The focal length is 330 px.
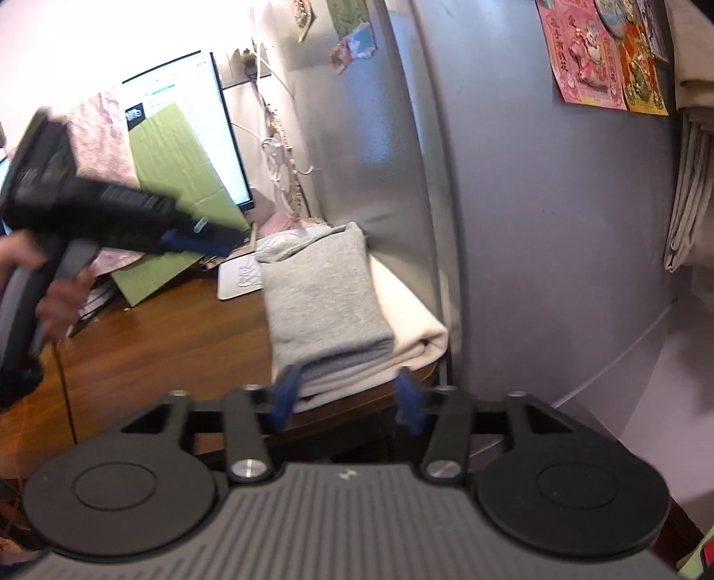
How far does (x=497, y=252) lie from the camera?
20.8 cm

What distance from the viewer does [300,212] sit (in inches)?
25.92

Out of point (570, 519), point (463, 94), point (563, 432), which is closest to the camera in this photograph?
point (570, 519)

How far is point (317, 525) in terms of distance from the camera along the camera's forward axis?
0.043 metres

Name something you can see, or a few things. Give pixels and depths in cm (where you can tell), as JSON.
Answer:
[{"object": "monitor", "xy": [196, 123], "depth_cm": 53.5}, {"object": "fridge", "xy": [536, 201], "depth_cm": 20.1}, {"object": "table", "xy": [156, 357]}, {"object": "grey folded garment", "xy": [326, 304]}, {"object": "cream folded cloth", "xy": [411, 330], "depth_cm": 27.5}]

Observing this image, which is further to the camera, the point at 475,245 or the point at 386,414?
the point at 386,414

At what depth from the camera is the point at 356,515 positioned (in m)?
0.045

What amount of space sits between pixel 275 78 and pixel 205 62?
0.503 ft

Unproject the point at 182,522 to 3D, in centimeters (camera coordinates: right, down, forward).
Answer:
(-2.7, 3.5, 3.9)

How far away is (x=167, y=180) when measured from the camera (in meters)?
0.512

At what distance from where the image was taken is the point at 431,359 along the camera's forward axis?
0.269 metres

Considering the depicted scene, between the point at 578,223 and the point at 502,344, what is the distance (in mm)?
117

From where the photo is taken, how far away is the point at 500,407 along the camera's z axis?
83mm

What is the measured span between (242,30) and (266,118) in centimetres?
23.9

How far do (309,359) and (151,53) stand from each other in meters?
0.738

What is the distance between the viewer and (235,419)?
2.92 inches

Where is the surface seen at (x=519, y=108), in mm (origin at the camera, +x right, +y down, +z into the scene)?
(107, -123, 172)

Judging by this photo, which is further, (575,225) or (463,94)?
(575,225)
